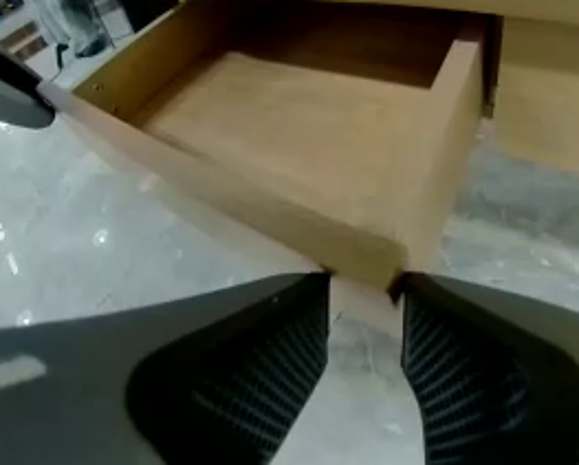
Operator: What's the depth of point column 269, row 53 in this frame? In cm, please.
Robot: 26.9 cm
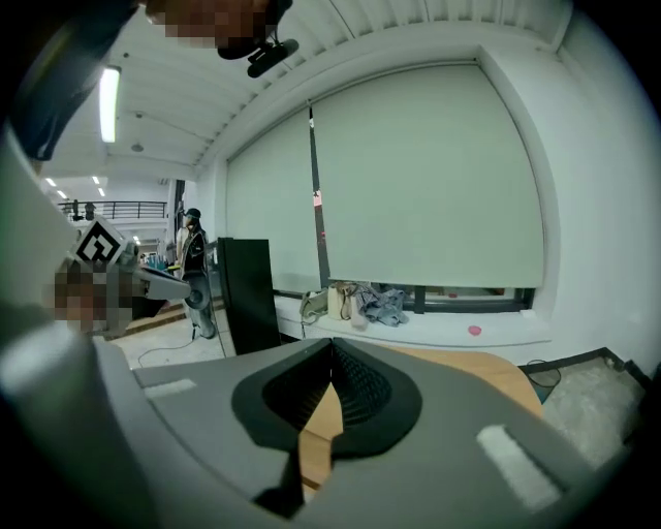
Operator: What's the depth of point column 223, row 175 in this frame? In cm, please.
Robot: 197.8 cm
